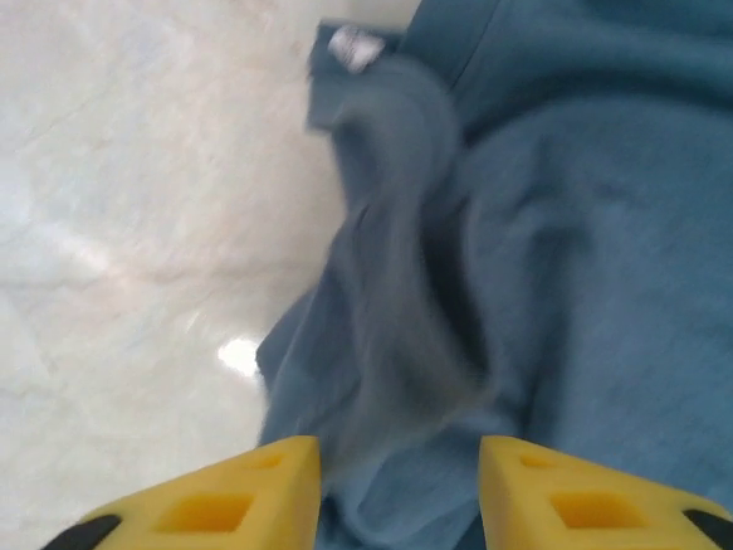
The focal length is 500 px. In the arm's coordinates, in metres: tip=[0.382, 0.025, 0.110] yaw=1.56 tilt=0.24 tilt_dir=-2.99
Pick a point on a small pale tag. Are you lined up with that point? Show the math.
Small pale tag: pixel (356, 52)
Spot straight below the gripper: (404, 363)
Offset right in the picture ≈ -0.015 m
Offset up in the picture ≈ 0.089 m
Picture right, in the arm's axes = (cos(yaw), sin(yaw)) = (cos(1.56), sin(1.56)) = (0.011, 1.000)
Picture up, in the arm's axes = (-sin(yaw), cos(yaw)) = (-1.000, 0.011)
Move = offset right × picture right + offset up × picture up = -0.015 × (0.011, 1.000) + 0.089 × (-1.000, 0.011) = (-0.089, -0.014) m
Target = tip + move = (0.382, 0.025) + (-0.089, -0.014) = (0.293, 0.011) m
Distance to move = √((-0.089)² + (-0.014)²) = 0.090 m
Lined up (within 0.02 m)? 0.090 ≥ 0.02, so no
